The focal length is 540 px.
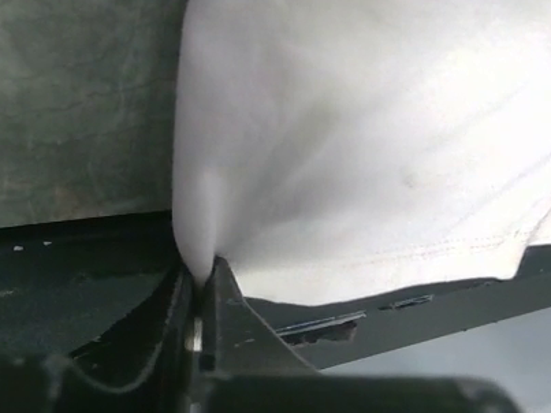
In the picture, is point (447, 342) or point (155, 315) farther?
point (447, 342)

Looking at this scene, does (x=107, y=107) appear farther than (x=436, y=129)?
No

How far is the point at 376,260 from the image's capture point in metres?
0.18

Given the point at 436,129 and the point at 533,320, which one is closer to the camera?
the point at 436,129

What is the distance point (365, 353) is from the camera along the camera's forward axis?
262 mm

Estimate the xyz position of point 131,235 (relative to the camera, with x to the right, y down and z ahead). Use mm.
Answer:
(-36, 7, 132)

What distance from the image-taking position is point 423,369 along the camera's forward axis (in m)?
0.33

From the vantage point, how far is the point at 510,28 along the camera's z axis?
0.403ft

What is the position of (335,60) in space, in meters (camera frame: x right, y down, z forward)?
(0.012, -0.030, 0.111)

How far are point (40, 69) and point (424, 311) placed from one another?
0.662 feet

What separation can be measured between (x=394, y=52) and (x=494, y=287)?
173 mm

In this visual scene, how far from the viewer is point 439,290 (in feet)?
0.75

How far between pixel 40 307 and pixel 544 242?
19.1 cm

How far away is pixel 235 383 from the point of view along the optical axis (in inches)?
1.30

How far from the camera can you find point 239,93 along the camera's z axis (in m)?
0.11

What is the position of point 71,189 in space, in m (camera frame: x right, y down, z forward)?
(-0.044, -0.004, 0.113)

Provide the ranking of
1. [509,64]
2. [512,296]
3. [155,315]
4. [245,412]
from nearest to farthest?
[245,412] → [155,315] → [509,64] → [512,296]

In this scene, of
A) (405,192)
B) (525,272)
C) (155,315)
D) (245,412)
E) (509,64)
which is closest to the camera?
(245,412)

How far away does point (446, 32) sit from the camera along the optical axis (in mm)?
116

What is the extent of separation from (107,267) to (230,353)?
2.64 inches

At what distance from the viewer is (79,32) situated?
0.09 m

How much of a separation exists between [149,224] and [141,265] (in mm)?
16

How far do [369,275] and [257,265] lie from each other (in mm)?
46
